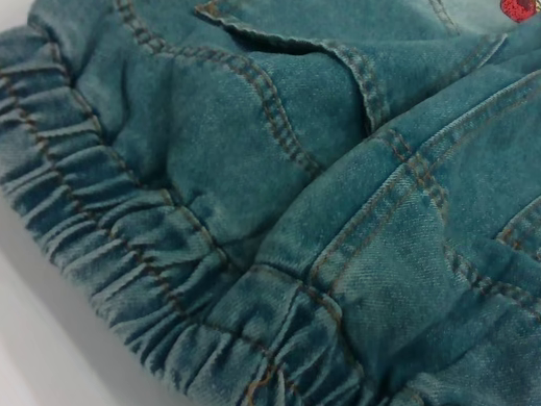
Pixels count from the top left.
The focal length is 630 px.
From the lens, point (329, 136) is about 25 centimeters away.
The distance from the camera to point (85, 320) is 20 centimeters.
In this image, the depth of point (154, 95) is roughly 24 centimeters.
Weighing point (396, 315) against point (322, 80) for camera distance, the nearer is point (396, 315).
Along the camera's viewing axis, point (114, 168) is 21 centimeters out.
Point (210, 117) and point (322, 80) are 5 centimeters apart.
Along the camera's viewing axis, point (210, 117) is 23 centimeters out.
